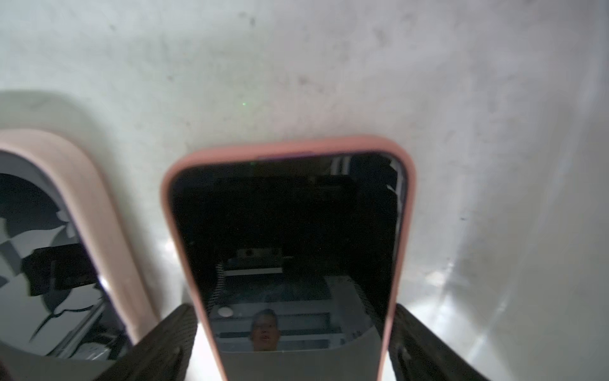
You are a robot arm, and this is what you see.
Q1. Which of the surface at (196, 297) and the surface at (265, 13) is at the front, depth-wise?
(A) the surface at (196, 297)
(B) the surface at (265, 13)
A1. (B)

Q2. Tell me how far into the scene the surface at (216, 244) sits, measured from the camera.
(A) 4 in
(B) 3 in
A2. (B)

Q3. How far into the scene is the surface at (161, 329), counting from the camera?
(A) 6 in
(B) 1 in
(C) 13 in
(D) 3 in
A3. (D)

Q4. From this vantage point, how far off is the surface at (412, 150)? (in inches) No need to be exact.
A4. 3 in

